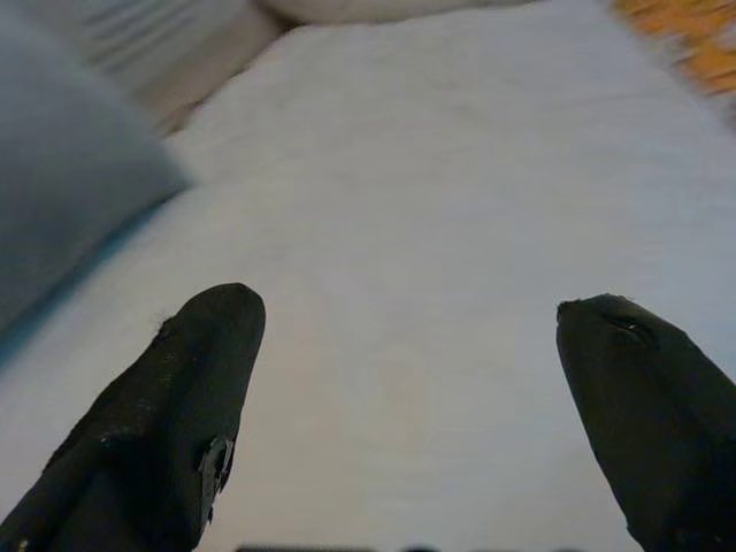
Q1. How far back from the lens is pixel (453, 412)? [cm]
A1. 30.5 centimeters

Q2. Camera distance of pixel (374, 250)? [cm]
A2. 44.0 centimeters

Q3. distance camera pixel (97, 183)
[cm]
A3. 45.9 centimeters

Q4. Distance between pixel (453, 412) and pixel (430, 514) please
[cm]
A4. 6.4 centimeters

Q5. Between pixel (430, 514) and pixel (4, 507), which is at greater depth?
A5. Pixel (4, 507)

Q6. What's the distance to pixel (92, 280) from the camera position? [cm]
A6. 46.2 centimeters

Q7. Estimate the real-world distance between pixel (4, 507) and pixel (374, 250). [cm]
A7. 32.9 centimeters

